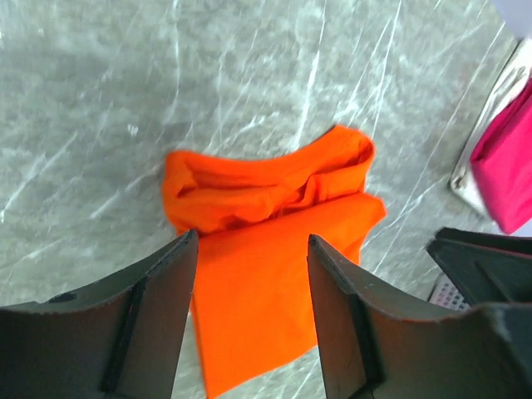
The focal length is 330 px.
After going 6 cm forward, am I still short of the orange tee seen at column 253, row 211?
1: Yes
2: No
1
